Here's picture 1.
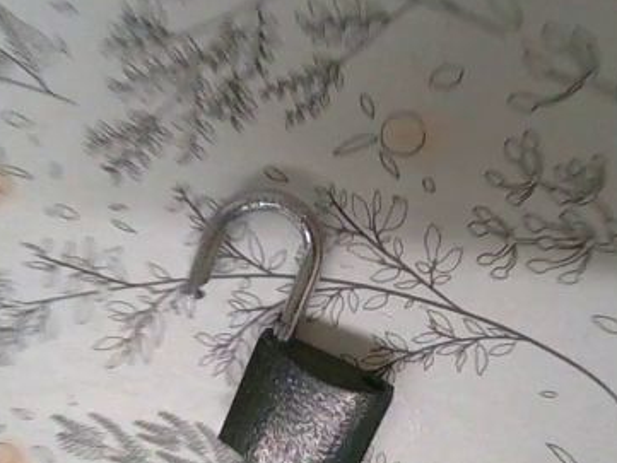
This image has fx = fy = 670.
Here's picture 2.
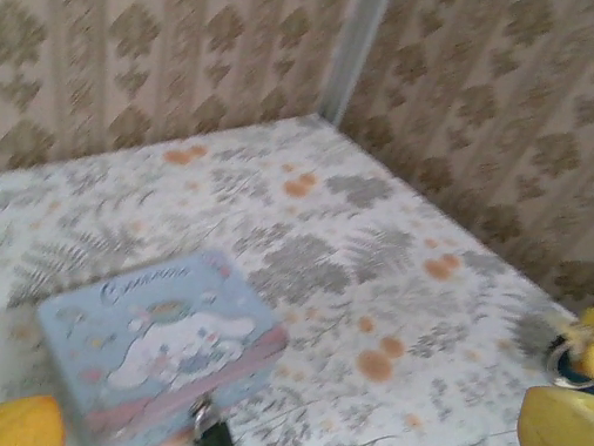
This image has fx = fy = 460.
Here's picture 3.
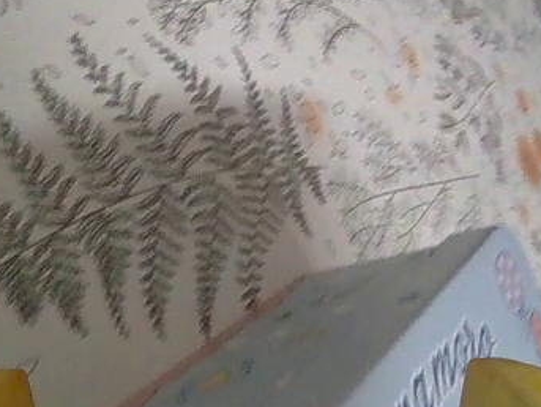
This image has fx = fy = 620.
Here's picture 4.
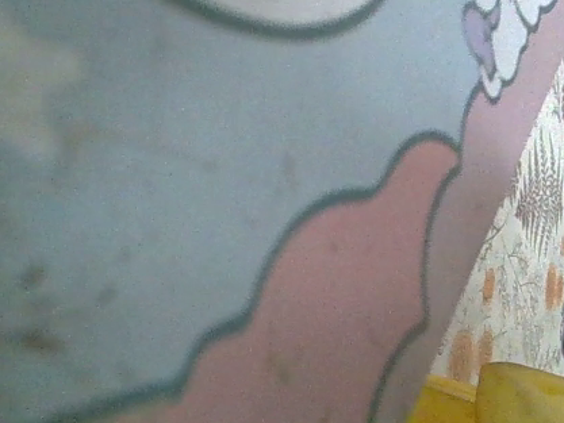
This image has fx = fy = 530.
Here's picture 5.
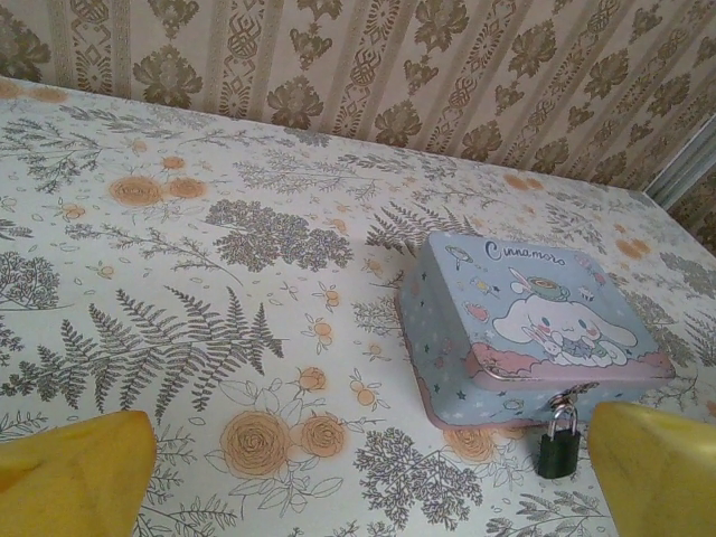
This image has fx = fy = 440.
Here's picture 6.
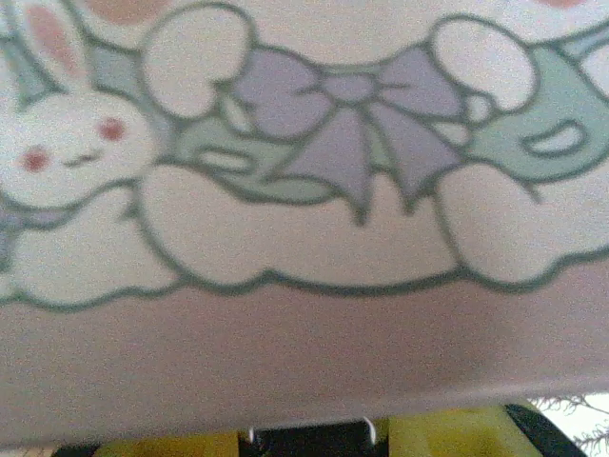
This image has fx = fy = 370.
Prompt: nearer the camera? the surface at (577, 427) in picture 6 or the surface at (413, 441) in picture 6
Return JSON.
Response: {"value": "surface at (413, 441) in picture 6"}

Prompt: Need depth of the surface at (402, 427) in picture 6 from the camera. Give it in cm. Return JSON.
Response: {"value_cm": 5.9}

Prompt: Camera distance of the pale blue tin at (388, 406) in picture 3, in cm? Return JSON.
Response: {"value_cm": 12.1}

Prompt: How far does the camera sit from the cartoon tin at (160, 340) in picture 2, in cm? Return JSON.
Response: {"value_cm": 35.6}

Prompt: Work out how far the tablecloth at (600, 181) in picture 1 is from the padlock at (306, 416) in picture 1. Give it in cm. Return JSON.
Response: {"value_cm": 7.7}

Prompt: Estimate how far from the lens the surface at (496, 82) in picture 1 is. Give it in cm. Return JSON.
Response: {"value_cm": 13.7}

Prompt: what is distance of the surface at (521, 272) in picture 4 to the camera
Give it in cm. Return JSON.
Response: {"value_cm": 35.6}

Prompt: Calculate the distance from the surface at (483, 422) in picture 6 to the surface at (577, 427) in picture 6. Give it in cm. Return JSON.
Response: {"value_cm": 6.0}

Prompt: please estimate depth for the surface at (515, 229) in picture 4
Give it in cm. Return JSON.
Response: {"value_cm": 34.2}

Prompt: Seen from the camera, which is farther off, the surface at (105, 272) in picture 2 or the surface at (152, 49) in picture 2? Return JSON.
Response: {"value": "surface at (152, 49) in picture 2"}

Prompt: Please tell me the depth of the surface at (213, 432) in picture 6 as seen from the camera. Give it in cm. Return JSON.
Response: {"value_cm": 6.0}

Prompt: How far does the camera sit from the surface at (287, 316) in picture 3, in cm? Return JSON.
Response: {"value_cm": 19.0}

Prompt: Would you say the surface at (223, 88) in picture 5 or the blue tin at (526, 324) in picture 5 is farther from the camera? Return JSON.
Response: {"value": "surface at (223, 88) in picture 5"}

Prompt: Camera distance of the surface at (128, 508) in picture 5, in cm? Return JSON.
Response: {"value_cm": 8.6}

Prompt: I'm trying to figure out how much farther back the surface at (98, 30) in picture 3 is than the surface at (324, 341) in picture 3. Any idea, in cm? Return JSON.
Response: {"value_cm": 3.6}

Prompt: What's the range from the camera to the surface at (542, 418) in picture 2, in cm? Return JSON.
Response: {"value_cm": 8.6}

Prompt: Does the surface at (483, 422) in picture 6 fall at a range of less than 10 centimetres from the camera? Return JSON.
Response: {"value": true}

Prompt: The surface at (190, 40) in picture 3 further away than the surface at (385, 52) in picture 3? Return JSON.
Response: {"value": false}

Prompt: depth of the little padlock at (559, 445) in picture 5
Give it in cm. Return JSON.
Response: {"value_cm": 29.4}

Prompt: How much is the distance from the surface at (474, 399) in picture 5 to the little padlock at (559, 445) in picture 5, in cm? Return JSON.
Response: {"value_cm": 7.6}

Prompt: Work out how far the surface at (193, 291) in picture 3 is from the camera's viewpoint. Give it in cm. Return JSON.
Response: {"value_cm": 19.0}

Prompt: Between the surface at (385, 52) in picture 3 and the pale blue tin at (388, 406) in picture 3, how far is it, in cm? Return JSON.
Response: {"value_cm": 24.2}

